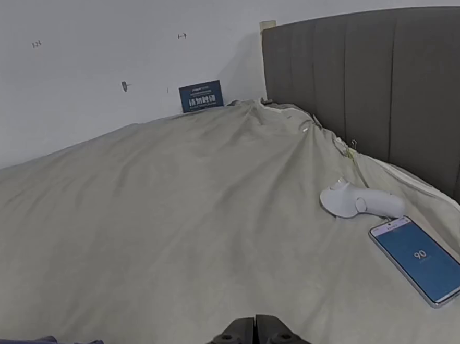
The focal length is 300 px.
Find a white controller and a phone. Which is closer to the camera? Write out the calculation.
White controller: pixel (341, 200), depth ≈ 43.6 cm
Phone: pixel (418, 255), depth ≈ 34.2 cm
Compare the depths: 34.2 < 43.6
Closer: phone
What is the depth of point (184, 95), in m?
1.189
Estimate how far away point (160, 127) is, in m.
1.014
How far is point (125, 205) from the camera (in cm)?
53.9
